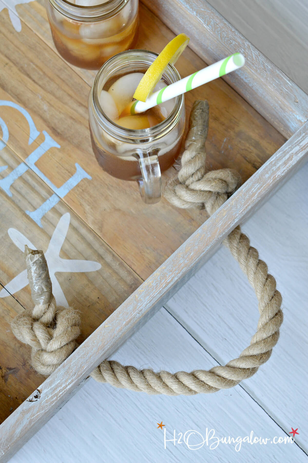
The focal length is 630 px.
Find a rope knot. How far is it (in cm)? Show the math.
Location: (46, 322)
Endpoints: (35, 251), (53, 371)
Apparent span = √((53 - 35)² + (371 - 251)²) = 121 px
Real span ≈ 10.2 cm
Depth = focal length · real span / apparent span = 630 · 10.2 / 121 = 53.1 cm
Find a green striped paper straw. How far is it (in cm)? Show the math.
Location: (190, 82)
Endpoints: (130, 111), (243, 57)
Apparent span = √((243 - 130)² + (111 - 57)²) = 125 px
Real span ≈ 8.9 cm
Depth = focal length · real span / apparent span = 630 · 8.9 / 125 = 44.9 cm
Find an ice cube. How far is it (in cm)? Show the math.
Location: (125, 89)
Endpoints: (116, 104), (135, 72)
Apparent span = √((135 - 116)² + (104 - 72)²) = 37 px
Real span ≈ 3.2 cm
Depth = focal length · real span / apparent span = 630 · 3.2 / 37 = 54.5 cm
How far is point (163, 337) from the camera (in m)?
0.630
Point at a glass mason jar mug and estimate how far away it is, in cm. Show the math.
Location: (128, 140)
Endpoints: (123, 52), (148, 203)
Apparent span = √((148 - 123)² + (203 - 52)²) = 153 px
Real span ≈ 12.6 cm
Depth = focal length · real span / apparent span = 630 · 12.6 / 153 = 51.9 cm
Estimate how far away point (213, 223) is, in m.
0.517
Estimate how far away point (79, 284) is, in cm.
56.8
